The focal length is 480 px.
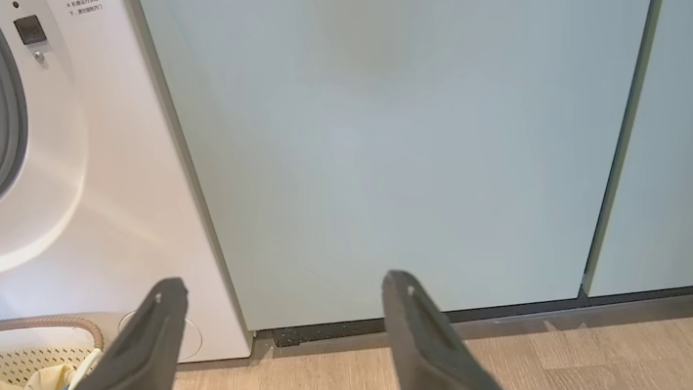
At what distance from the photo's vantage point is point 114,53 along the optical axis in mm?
394

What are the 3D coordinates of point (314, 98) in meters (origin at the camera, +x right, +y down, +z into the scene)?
(-0.030, -0.085, 0.434)

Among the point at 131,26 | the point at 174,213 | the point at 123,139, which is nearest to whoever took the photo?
the point at 131,26

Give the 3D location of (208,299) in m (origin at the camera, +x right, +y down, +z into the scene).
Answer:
(-0.168, 0.129, 0.561)

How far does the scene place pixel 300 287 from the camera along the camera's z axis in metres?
0.560

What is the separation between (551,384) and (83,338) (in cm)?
58.1

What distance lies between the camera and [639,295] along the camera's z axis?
0.621 meters

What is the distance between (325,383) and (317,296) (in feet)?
0.439

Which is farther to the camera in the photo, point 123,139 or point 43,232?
point 43,232

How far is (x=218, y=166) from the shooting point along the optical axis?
0.462 meters

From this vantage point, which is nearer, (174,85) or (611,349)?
(174,85)

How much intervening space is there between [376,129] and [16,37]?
334 mm

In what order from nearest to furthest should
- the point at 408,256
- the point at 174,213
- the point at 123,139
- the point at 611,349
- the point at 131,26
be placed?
the point at 131,26, the point at 123,139, the point at 174,213, the point at 408,256, the point at 611,349

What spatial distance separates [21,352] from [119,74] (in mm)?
422

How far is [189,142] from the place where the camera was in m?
0.445

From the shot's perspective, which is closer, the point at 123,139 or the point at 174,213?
the point at 123,139

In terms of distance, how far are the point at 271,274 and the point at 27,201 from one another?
0.930 feet

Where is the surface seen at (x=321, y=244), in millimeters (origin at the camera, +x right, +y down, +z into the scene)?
(-29, 56, 526)

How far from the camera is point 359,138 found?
1.504ft

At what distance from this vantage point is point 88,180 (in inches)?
18.06

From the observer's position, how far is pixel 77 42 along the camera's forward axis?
386 millimetres

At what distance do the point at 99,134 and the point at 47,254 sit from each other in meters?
0.185

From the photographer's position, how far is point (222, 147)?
0.452 metres
